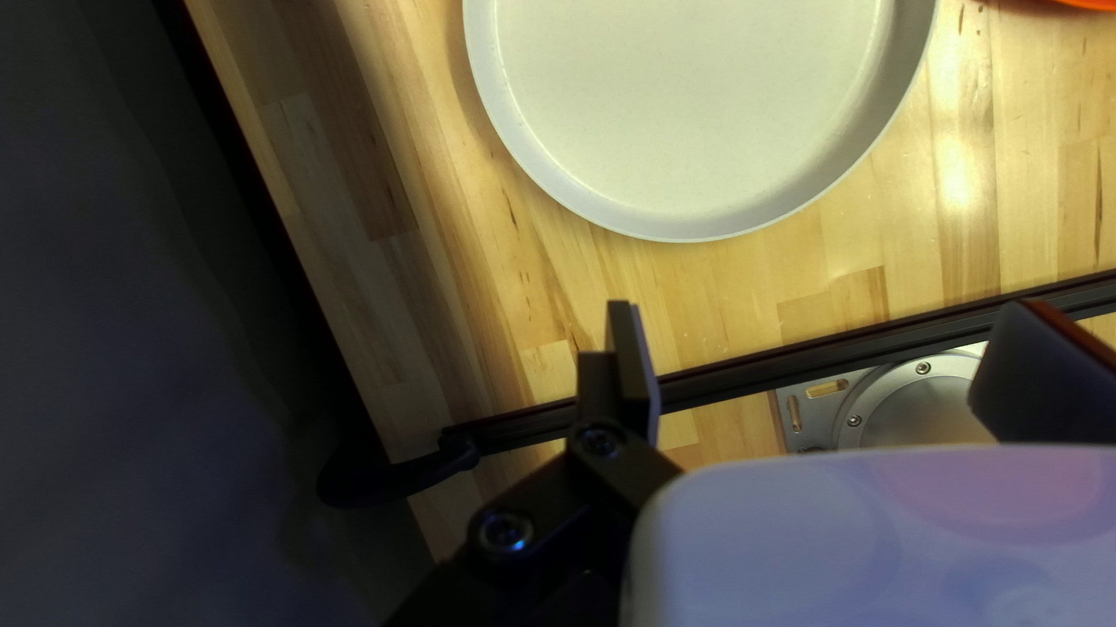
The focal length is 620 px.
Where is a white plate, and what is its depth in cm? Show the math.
Position in the image: (686, 104)
Opposite edges: (491, 121), (890, 121)
Size in the image = 890 - 491 = 399 px
Real size: about 22.5 cm
Distance = focal length * real size / size in the image = 620 * 22.5 / 399 = 35.0 cm
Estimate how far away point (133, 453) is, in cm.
35.4
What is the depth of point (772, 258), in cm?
39.5
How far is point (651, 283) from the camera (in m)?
0.40
